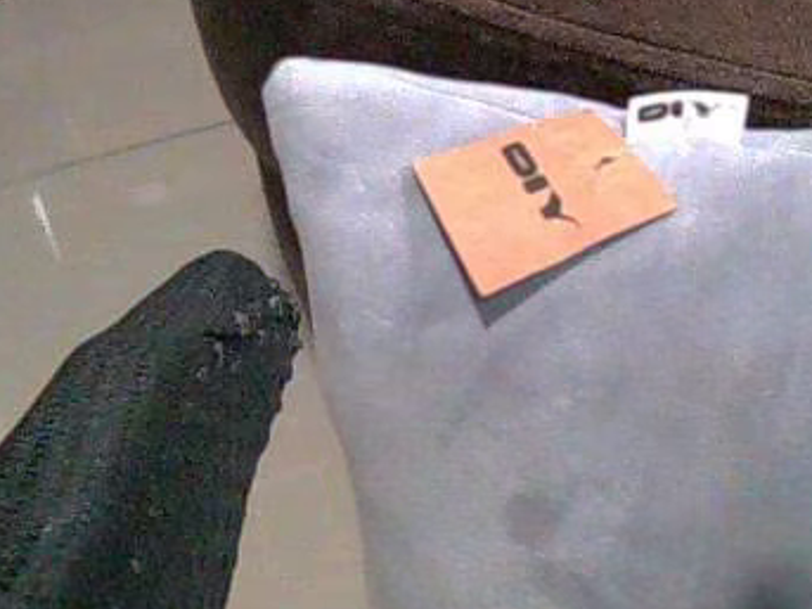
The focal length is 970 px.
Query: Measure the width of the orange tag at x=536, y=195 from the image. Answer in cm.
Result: 5.0cm
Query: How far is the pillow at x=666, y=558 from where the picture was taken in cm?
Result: 21.2cm
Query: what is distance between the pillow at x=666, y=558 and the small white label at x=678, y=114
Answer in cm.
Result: 10.8cm
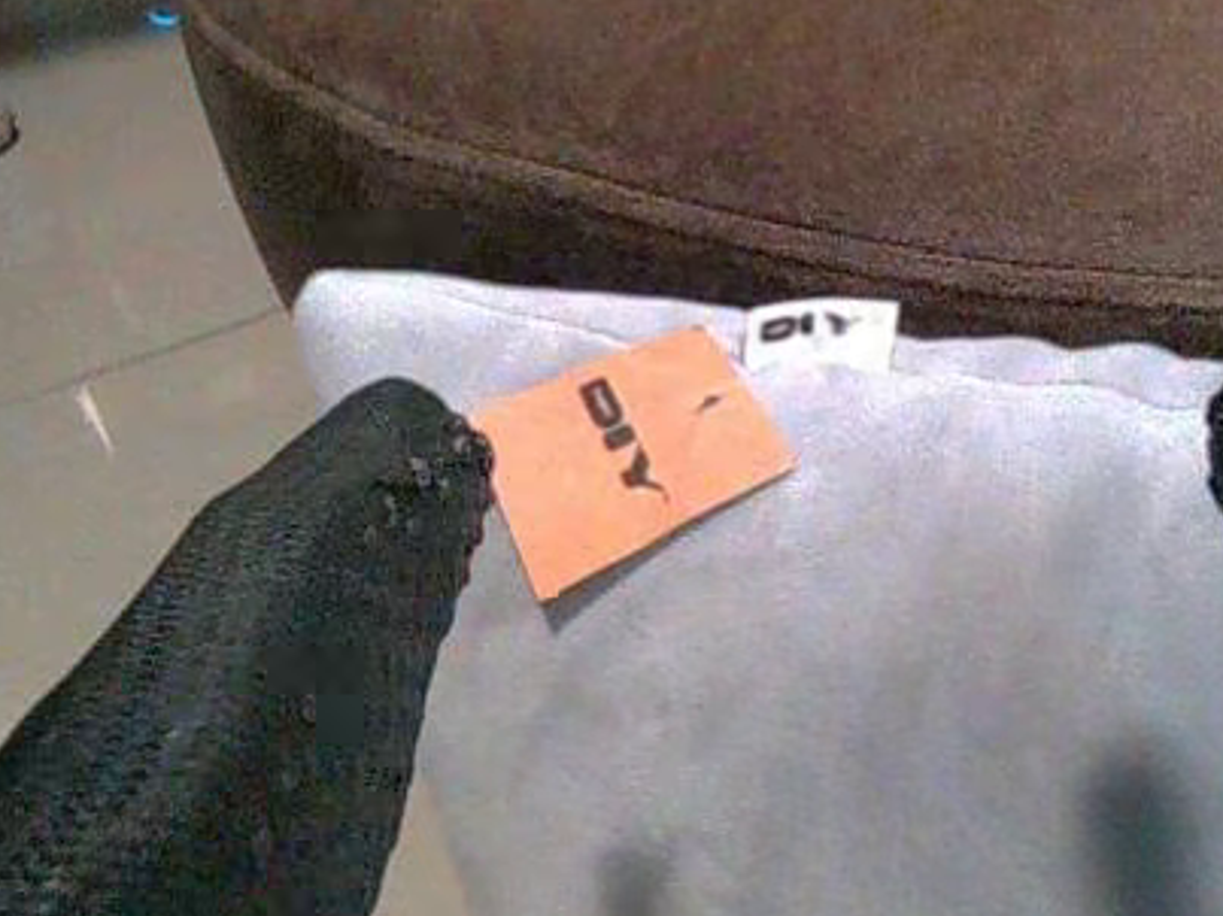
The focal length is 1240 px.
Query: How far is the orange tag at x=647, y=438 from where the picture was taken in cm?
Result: 23.0cm
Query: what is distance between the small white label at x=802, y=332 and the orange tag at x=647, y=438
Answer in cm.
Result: 3.7cm
